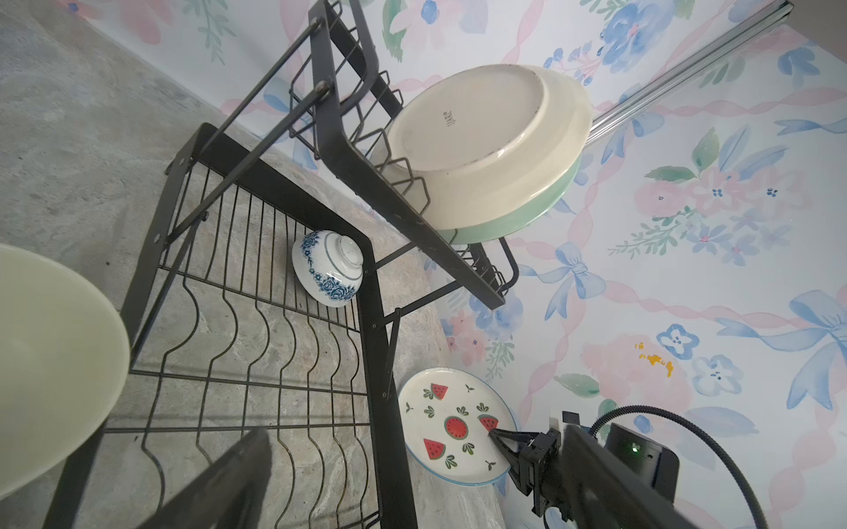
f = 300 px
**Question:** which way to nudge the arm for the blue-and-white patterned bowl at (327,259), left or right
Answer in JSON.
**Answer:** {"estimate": "left"}

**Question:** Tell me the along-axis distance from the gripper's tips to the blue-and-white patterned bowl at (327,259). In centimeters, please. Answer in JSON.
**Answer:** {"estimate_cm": 30.5}

